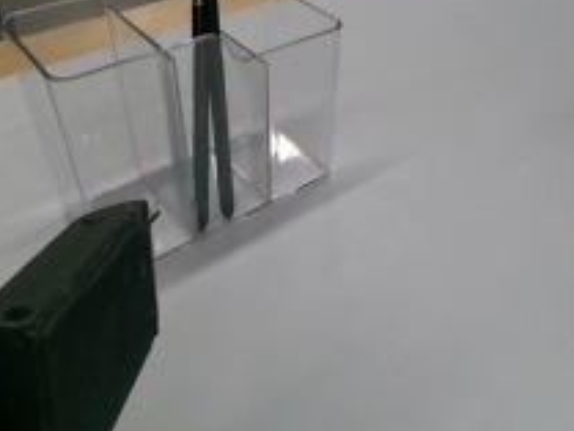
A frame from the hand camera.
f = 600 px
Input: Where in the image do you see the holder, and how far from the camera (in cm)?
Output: <182, 119>, 23.4cm
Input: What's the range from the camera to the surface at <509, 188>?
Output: About 31.1cm from the camera.
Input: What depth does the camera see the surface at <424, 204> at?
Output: That's 30.1cm.
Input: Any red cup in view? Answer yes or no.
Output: No.
